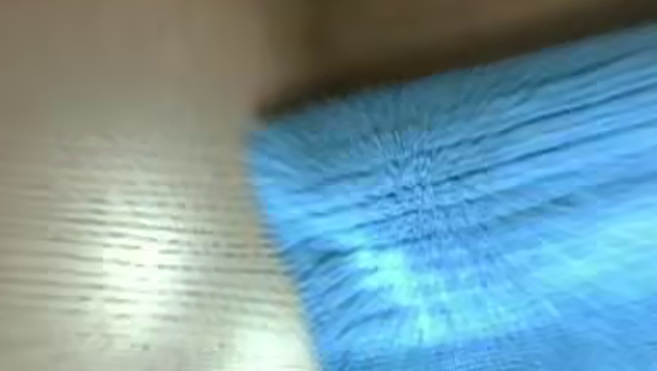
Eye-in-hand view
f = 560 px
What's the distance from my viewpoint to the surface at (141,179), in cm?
16 cm.
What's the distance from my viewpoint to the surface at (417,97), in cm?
16 cm.
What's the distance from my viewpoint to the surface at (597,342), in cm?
19 cm.
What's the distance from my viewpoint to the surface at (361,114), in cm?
16 cm.
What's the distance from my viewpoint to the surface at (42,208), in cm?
16 cm.
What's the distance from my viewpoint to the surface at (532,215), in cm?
17 cm.
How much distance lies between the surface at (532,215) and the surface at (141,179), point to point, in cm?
12 cm.
